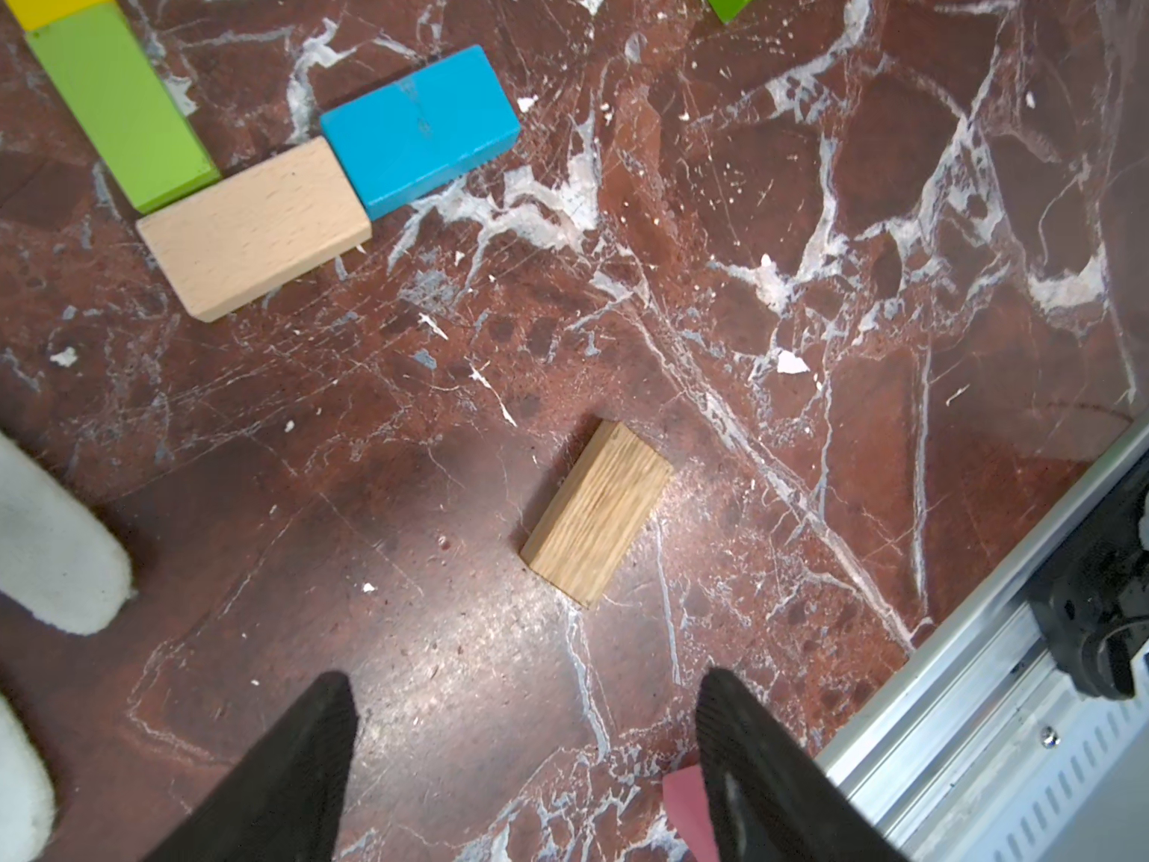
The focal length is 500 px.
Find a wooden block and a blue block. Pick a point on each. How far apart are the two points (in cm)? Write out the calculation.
Wooden block: pixel (606, 499), depth ~ 18.3 cm
Blue block: pixel (432, 125), depth ~ 16.5 cm
Difference in the image plane ~ 13.2 cm
Depth difference = 18.3 - 16.5 = 1.8 cm
Straight-line distance = sqrt(difference in the image plane**2 + depth difference**2) = sqrt(13.2**2 + 1.8**2) = 13.3 cm
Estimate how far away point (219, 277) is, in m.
0.149
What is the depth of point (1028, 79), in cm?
26.0
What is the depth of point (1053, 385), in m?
0.266
